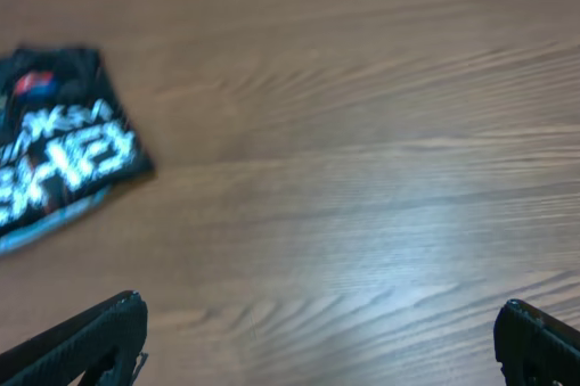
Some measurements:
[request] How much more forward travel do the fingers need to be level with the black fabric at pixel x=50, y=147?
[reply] 27.0 cm.
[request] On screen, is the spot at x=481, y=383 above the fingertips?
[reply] No.
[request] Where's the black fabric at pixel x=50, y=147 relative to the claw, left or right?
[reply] My answer: left.
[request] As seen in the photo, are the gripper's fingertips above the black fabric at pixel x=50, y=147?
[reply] No.
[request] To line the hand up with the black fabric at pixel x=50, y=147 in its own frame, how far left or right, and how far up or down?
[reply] You'd move 27.1 cm to the left and 5.7 cm down.
